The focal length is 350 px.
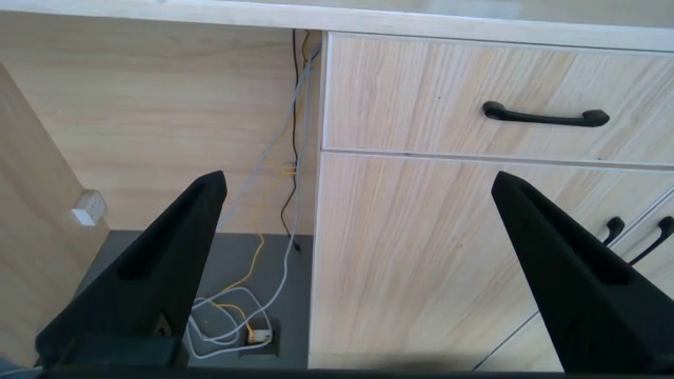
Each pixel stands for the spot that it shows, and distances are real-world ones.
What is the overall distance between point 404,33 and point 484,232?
1.014 ft

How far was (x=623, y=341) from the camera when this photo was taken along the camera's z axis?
0.071m

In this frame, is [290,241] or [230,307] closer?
[230,307]

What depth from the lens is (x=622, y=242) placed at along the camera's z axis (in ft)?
1.704

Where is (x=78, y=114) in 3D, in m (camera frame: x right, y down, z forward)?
(-0.676, -0.232, 0.935)

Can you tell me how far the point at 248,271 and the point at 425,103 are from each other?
3.194 feet

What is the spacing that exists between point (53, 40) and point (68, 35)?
4.2cm

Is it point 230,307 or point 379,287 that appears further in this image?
point 230,307

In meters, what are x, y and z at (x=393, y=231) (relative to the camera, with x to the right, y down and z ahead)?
(0.078, 0.041, 0.500)

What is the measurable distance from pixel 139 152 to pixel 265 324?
2.049 ft

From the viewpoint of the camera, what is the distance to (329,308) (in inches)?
26.69

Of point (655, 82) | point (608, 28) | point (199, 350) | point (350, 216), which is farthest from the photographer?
point (199, 350)

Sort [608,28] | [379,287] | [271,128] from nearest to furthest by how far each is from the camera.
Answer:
[608,28] < [379,287] < [271,128]

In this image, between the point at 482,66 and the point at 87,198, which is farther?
the point at 87,198

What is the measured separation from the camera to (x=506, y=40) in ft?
0.999

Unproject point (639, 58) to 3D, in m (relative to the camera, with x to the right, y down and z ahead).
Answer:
(0.268, -0.129, 0.319)

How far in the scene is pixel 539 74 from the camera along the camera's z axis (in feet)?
1.077

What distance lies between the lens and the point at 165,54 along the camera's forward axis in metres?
0.816

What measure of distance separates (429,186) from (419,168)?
0.110 ft

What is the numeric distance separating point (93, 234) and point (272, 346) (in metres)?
0.696

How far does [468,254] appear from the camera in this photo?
540mm

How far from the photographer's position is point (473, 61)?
0.319 m

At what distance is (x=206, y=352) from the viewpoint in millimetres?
1034
